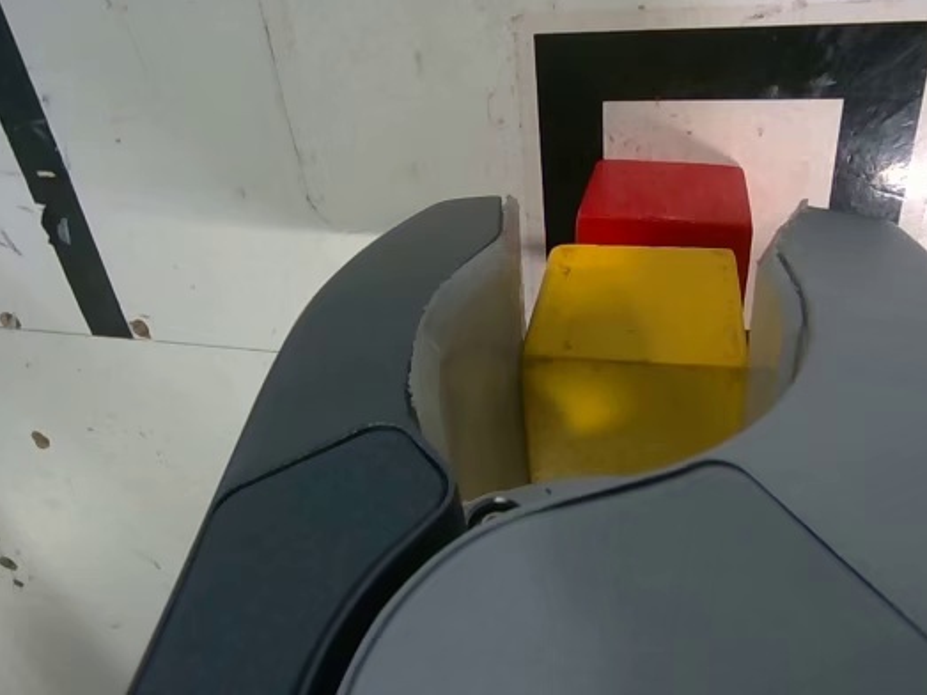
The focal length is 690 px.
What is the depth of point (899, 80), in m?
0.170
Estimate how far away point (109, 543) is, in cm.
34.6
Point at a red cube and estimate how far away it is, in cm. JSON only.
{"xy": [665, 204], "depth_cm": 16.6}
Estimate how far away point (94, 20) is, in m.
0.212
